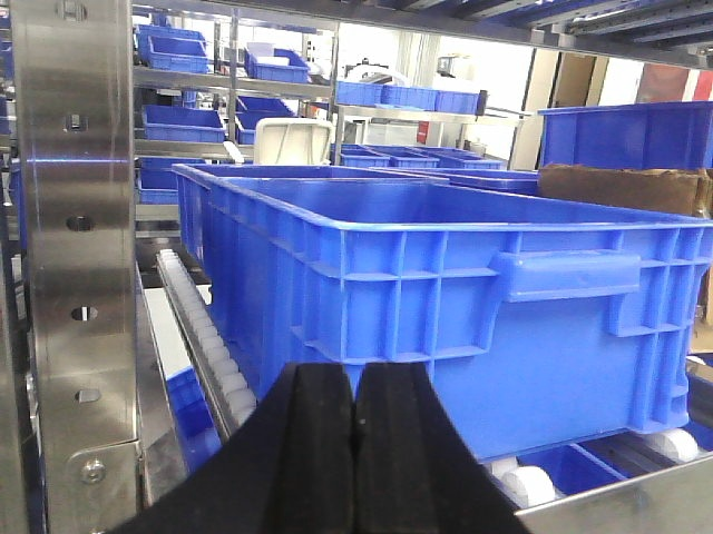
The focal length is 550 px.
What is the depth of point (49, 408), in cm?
28.7
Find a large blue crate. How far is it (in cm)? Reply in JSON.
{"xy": [670, 134], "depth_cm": 112.7}
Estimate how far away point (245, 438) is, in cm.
8.6
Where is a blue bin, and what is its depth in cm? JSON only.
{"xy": [543, 310], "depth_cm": 36.1}
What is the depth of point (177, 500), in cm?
7.0
